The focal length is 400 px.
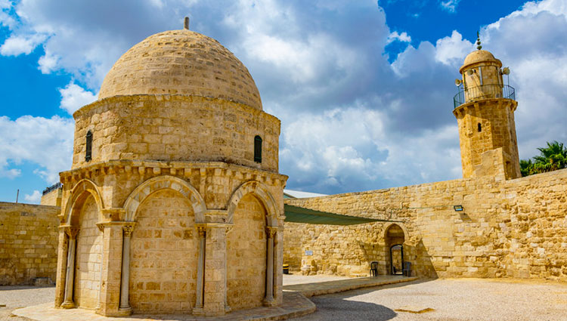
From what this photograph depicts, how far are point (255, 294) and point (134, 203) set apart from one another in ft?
11.4

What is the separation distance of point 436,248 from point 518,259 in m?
3.07

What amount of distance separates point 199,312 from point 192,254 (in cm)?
116

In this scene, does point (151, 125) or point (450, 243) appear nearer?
point (151, 125)

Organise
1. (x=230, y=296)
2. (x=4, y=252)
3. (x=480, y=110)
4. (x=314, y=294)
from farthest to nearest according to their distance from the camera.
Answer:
1. (x=480, y=110)
2. (x=4, y=252)
3. (x=314, y=294)
4. (x=230, y=296)

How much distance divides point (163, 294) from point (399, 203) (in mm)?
12714

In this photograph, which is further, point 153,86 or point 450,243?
point 450,243

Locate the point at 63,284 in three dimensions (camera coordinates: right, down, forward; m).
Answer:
(-5.14, 2.89, 9.45)

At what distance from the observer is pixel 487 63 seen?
20.8 meters

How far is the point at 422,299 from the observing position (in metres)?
11.5

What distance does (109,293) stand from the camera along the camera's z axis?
26.6 ft

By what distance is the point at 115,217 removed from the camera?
27.7 feet

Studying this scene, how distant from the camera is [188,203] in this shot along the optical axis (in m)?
8.70

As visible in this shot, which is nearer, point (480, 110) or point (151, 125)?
point (151, 125)

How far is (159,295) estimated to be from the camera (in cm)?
834

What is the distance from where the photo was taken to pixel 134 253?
27.8 feet

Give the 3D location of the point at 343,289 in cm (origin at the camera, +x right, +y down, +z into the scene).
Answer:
(207, 446, 1395)

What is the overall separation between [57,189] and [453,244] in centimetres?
2184

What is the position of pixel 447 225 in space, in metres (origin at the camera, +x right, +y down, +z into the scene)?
(6.76, 2.68, 16.72)

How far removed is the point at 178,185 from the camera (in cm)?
865

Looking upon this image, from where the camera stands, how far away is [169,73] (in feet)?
31.4

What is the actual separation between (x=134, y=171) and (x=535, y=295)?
1119 cm

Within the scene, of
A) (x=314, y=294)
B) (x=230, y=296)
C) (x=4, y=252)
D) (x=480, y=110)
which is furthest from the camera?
(x=480, y=110)
